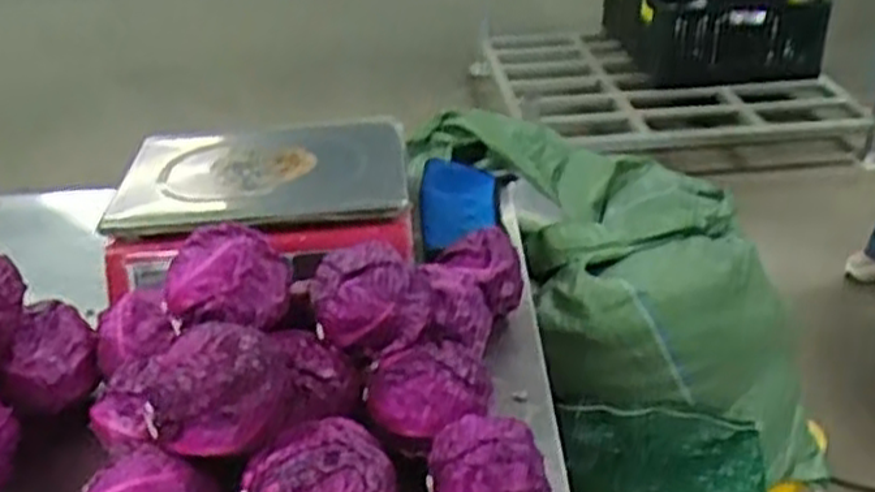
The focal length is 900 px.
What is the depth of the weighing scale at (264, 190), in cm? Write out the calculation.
Edges: (97, 225), (406, 178)
True span ≈ 33.1 cm
Apparent span = sqrt((406 - 97)^2 + (225 - 178)^2) = 313 px
Depth = focal length * true span / apparent span = 900 * 33.1 / 313 = 95.2 cm
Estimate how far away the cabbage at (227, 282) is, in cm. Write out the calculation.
Edges: (166, 276), (292, 276)
True span ≈ 9.9 cm
Apparent span = 292 - 166 = 126 px
Depth = focal length * true span / apparent span = 900 * 9.9 / 126 = 70.7 cm
